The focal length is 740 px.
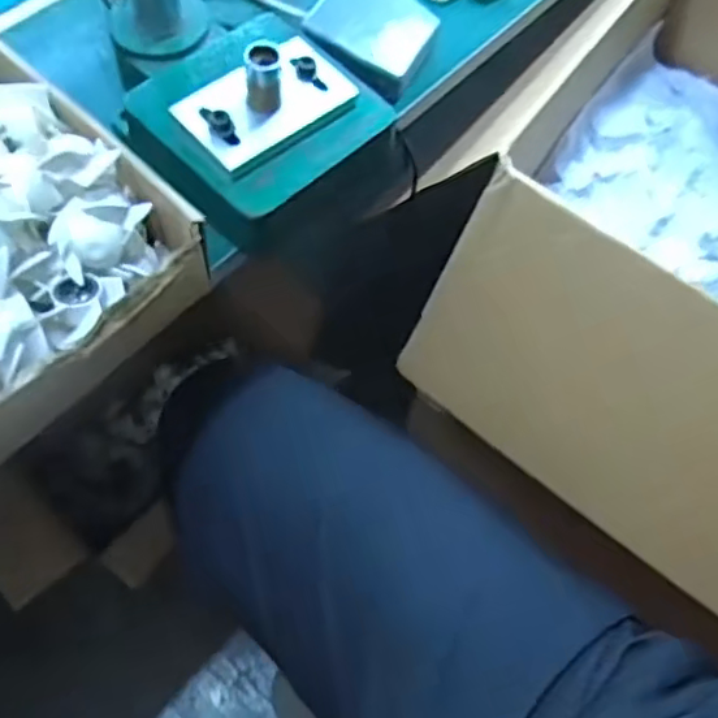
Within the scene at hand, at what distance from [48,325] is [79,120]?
0.120 metres

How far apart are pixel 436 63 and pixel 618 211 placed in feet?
0.765

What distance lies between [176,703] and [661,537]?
721 mm

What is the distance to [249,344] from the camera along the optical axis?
49.27 inches

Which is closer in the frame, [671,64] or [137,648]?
[671,64]

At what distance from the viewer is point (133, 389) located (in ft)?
3.688

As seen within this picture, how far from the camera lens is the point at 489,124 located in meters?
0.583

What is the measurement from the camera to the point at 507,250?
0.518 metres

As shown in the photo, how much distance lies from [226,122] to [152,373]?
749mm

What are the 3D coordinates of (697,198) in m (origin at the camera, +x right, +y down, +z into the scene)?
(0.315, -0.149, 0.690)

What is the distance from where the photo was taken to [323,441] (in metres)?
0.500

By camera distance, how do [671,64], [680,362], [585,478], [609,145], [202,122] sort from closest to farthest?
[202,122] → [680,362] → [585,478] → [609,145] → [671,64]

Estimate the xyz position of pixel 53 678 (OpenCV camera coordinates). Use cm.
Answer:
(-38.3, 40.1, 93.3)

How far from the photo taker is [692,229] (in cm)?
68.6

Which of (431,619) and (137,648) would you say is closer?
(431,619)

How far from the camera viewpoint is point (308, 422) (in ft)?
1.660

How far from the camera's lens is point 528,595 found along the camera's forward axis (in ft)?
1.610

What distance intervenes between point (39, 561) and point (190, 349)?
39.2 centimetres

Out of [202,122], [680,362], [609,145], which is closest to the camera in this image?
[202,122]

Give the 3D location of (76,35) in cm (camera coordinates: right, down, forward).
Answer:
(-21.0, -24.0, 55.1)

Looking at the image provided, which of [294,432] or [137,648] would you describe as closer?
[294,432]

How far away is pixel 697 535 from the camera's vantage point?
52.0 cm

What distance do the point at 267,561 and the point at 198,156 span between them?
26.3 centimetres
